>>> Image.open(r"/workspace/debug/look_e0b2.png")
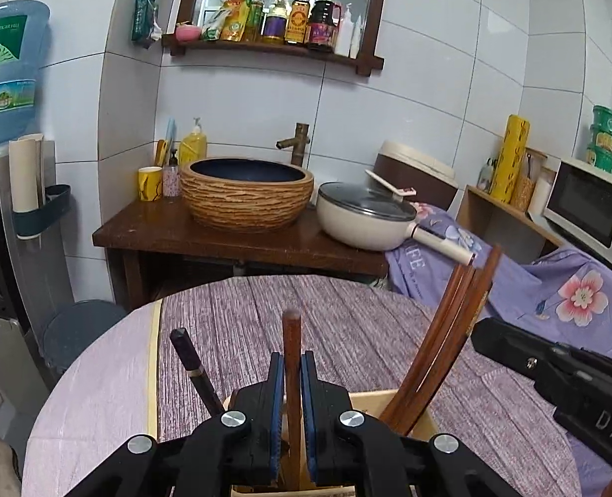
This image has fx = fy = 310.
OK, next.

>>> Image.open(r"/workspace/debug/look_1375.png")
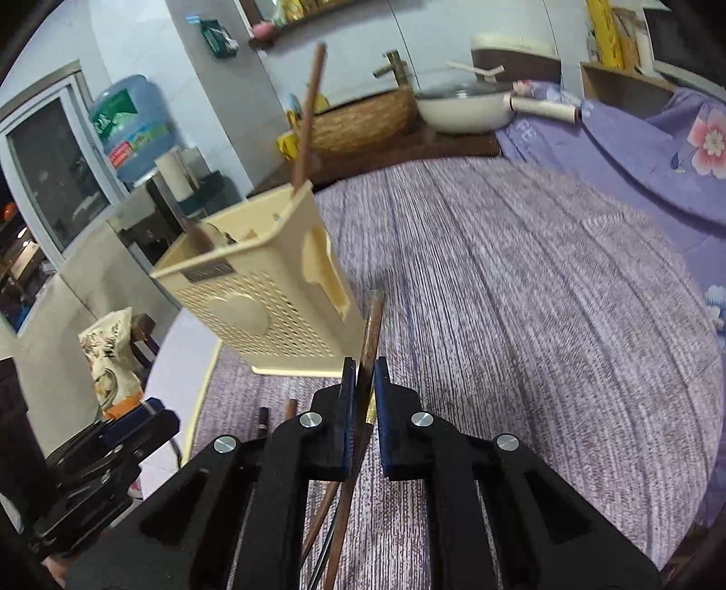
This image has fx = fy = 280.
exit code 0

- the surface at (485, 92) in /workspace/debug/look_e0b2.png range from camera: 100.9 cm.
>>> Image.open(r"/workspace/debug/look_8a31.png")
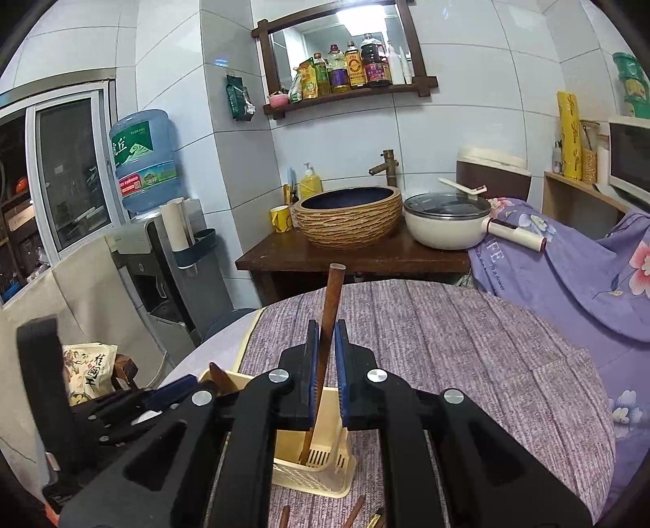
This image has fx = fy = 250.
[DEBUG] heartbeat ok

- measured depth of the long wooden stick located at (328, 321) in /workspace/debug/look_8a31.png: 12.2 cm.
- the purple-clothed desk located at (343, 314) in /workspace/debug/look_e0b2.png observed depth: 53.3 cm.
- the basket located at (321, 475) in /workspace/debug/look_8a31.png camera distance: 12.9 cm.
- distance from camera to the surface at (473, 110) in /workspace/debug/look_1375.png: 52.1 cm.
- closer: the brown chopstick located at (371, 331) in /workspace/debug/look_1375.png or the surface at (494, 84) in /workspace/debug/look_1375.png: The brown chopstick located at (371, 331) in /workspace/debug/look_1375.png.
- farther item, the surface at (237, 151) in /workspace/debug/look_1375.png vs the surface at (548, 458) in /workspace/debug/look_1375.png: The surface at (237, 151) in /workspace/debug/look_1375.png.
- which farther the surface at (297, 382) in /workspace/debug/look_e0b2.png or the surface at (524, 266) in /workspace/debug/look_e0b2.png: The surface at (524, 266) in /workspace/debug/look_e0b2.png.
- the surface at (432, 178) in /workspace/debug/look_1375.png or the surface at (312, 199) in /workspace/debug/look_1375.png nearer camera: The surface at (312, 199) in /workspace/debug/look_1375.png.
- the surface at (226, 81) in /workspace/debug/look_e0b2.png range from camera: 94.9 cm.
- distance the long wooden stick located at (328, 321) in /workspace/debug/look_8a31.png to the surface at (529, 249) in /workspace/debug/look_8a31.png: 65.8 cm.
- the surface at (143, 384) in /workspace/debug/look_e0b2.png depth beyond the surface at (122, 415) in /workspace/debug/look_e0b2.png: 4.6 cm.
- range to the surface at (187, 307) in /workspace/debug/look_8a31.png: 85.3 cm.
